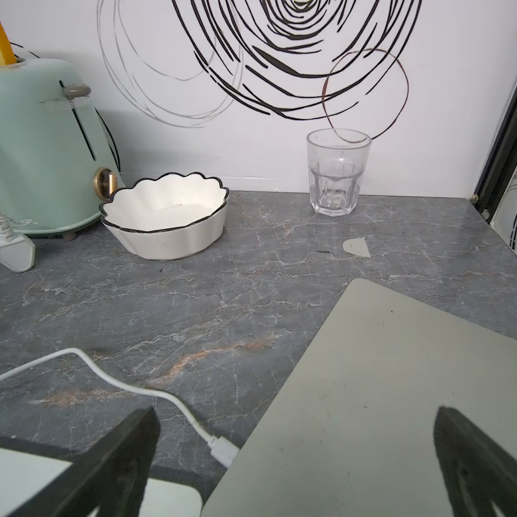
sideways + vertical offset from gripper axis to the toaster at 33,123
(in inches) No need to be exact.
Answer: 10 inches left, 3 inches up.
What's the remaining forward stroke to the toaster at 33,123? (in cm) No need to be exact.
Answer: 24 centimetres.
